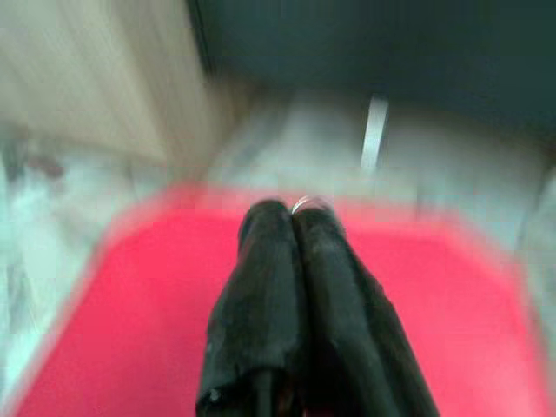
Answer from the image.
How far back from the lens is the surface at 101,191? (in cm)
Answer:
81.7 cm
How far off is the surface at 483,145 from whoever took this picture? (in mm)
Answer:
802 mm
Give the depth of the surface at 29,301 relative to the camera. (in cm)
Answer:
66.7 cm
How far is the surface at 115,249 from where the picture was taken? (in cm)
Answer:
22.3 cm
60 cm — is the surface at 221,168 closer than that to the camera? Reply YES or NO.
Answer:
NO
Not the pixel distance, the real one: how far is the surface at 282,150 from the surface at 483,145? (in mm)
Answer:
465 mm
